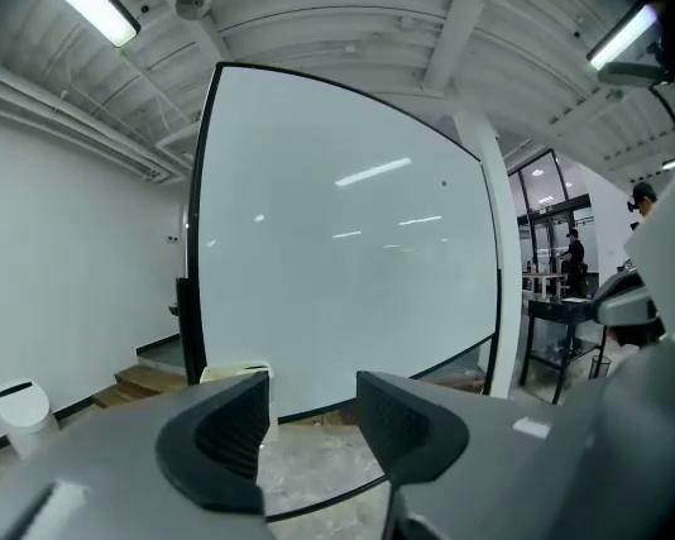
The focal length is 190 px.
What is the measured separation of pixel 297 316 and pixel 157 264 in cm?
273.8

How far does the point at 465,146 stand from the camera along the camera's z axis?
1457 millimetres

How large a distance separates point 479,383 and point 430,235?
144.2 cm

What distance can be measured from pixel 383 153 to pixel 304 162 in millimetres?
254

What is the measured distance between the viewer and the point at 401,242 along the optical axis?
0.510 m

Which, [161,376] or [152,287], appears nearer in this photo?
[161,376]

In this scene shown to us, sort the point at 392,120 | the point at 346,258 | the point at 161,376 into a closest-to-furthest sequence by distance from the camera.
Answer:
the point at 346,258, the point at 392,120, the point at 161,376

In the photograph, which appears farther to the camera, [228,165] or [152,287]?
[152,287]

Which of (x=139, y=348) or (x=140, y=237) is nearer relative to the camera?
(x=139, y=348)

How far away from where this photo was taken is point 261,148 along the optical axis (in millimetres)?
352

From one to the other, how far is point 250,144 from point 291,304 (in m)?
0.350

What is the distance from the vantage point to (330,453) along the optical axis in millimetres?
921

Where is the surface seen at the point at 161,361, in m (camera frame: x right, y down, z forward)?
(-1.902, 0.989, 1.427)

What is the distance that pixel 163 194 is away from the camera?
1.973 metres

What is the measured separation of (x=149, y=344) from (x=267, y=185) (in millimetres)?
2702

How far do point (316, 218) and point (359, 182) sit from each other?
158 mm

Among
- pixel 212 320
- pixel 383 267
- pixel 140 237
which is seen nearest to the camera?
pixel 212 320

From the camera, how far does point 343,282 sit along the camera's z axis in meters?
0.421

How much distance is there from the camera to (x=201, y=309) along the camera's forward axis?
28.8cm

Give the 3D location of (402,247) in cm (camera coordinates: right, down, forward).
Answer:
(17.6, -6.2, 51.0)

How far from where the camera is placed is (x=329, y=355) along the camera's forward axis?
15.58 inches

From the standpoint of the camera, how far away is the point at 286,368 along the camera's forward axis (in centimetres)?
35.1

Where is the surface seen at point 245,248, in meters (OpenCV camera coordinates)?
(-0.171, -0.042, 0.332)
